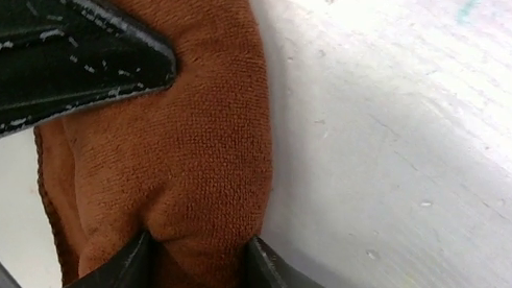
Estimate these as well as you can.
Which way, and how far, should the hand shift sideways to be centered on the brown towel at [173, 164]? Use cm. 0.7 cm left
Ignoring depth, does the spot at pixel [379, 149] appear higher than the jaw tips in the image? yes
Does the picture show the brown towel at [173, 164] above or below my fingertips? above
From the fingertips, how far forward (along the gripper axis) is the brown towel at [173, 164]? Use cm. approximately 1.0 cm
